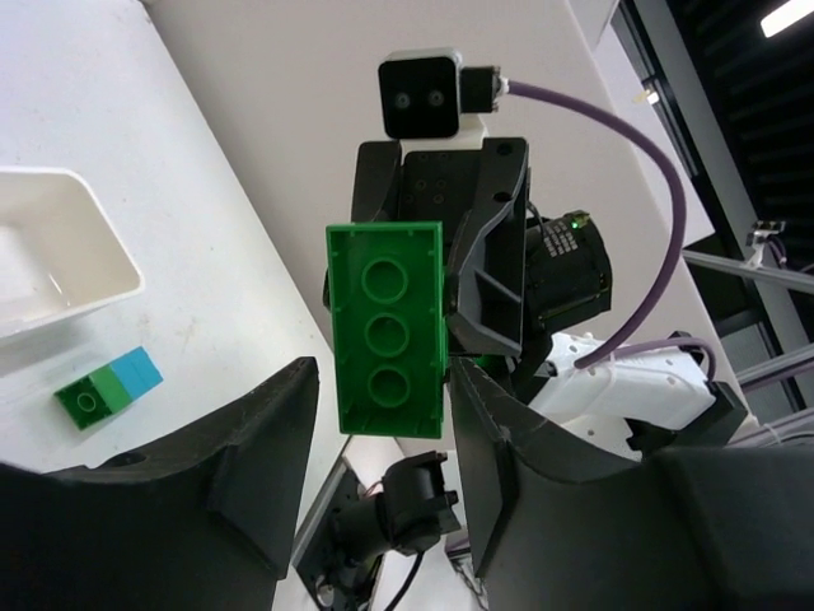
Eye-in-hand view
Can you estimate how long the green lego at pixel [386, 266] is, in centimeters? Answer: 6.3 cm
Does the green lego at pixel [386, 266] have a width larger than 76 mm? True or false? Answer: false
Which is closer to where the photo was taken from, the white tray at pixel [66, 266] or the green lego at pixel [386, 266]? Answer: the green lego
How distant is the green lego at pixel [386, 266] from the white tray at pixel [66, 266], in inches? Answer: 13.1 in
